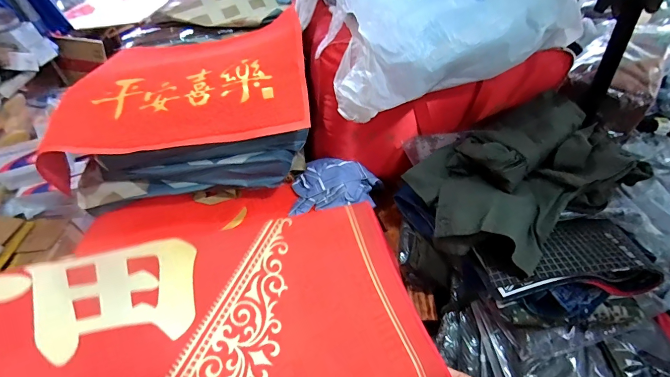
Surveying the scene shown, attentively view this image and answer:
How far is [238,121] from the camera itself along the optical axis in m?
0.74

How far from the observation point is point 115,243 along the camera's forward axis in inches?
30.24

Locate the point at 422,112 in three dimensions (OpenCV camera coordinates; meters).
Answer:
(0.201, -0.175, 0.775)

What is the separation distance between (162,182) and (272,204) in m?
0.28

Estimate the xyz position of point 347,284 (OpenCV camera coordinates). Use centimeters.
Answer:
(1.9, 14.2, 49.6)

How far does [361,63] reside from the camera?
64.7cm

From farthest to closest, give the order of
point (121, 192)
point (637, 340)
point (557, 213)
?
point (121, 192) → point (637, 340) → point (557, 213)

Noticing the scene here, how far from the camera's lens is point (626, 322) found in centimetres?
64.1

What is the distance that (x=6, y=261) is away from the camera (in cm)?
134.8

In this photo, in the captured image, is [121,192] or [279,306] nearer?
[279,306]

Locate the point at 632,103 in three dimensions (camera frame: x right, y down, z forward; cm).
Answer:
(64.5, -18.4, 73.0)

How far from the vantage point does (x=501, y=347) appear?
2.020 feet

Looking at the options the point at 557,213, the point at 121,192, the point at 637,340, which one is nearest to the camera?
the point at 557,213

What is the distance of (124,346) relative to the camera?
0.35 meters

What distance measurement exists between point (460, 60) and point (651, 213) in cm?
57.4

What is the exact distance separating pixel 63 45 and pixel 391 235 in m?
2.16

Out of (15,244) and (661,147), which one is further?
(15,244)

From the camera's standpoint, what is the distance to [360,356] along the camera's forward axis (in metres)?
0.44

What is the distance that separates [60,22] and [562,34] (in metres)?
2.37

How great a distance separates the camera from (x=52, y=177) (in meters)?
0.76

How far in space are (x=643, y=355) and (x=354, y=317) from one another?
0.58m

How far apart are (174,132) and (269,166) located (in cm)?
22.0

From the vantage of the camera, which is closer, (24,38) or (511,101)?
(511,101)
